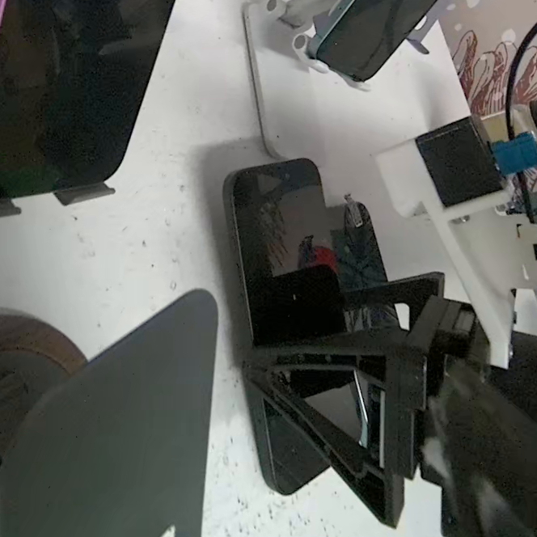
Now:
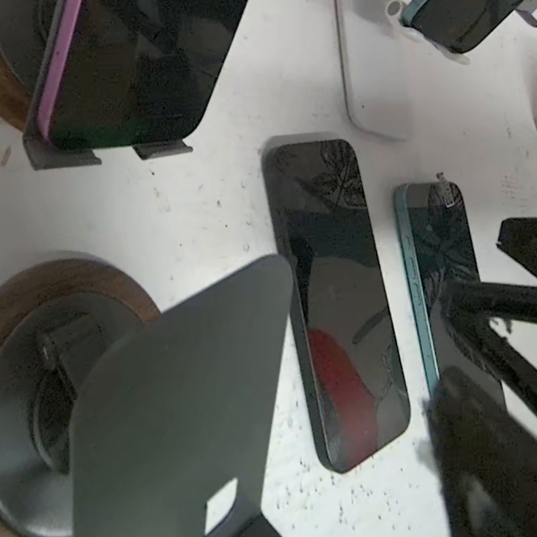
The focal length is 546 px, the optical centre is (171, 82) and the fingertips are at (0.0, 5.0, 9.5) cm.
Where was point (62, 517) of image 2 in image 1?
out of view
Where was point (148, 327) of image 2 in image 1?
[76, 376]
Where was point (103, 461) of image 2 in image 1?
[34, 525]
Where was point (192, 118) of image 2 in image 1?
[113, 159]
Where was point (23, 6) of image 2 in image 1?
out of view
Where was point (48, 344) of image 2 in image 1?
out of view
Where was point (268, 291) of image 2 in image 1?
[196, 325]
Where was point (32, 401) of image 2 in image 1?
out of view
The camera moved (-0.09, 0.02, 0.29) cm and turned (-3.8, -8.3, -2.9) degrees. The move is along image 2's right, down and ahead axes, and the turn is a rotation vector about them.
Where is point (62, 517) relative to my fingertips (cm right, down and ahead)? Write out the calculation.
Match in image 1: out of view, so can't triangulate
Estimated depth ≈ 17.5 cm
Right of the camera ≈ -3.5 cm
Down from the camera ≈ 13.1 cm
From the fingertips = (right, down, depth) − fingertips = (-3.5, 13.1, 17.5) − (0.0, 5.0, 9.5) = (-3.5, 8.1, 8.0) cm
Is that point where the fingertips would close? no
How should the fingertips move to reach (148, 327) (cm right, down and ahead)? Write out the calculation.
Match in image 1: (76, 376)
Lens distortion: small
Corrected for the turn = (76, 376) rotated by (3.8, 8.3, 2.9) degrees = (145, 324)
Disparity in x = 145 − 148 = -3 px, too small to triangulate
Estimated depth ≈ 11.1 cm
Right of the camera ≈ -0.5 cm
Down from the camera ≈ 4.7 cm
From the fingertips = (right, down, depth) − fingertips = (-0.5, 4.7, 11.1) − (0.0, 5.0, 9.5) = (-0.5, -0.3, 1.6) cm
Is that point where the fingertips would close? no
